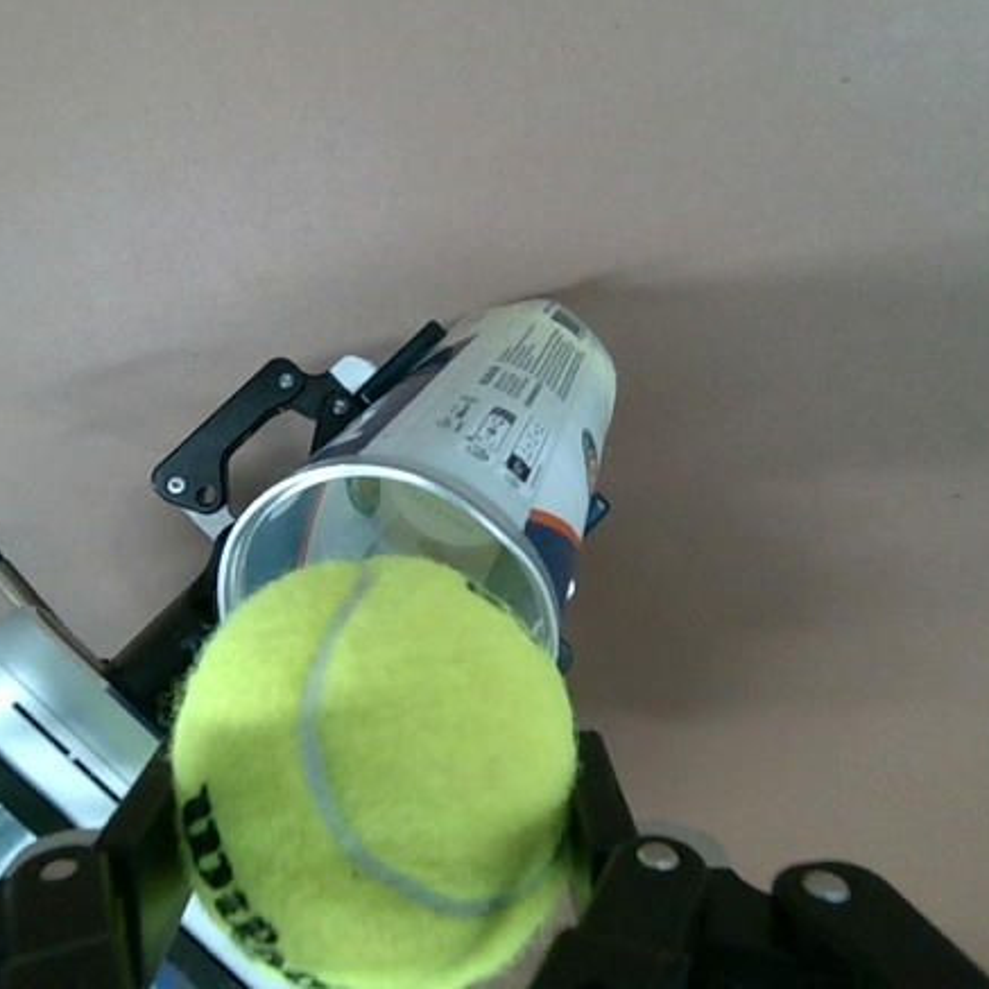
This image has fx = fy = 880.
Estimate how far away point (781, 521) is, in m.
0.37
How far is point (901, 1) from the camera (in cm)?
29.6
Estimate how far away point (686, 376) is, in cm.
35.9
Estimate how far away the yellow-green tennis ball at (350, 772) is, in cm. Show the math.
Real size ~ 5.8 cm
Opposite edges: (175, 772), (573, 772)
Size in pixels = 573 - 175 = 398 px
Distance = focal length * real size / size in pixels = 880 * 5.8 / 398 = 12.8 cm
